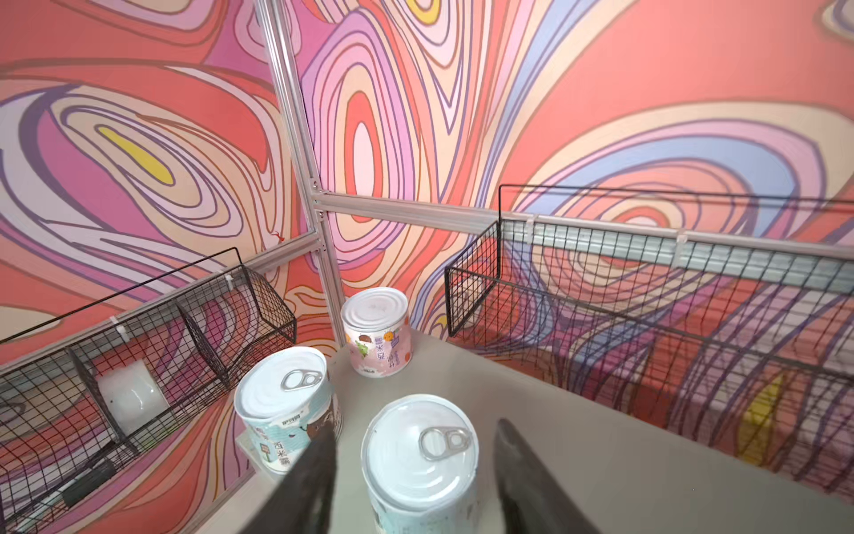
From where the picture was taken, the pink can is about thirty-three centimetres away.
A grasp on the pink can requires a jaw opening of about seven centimetres.
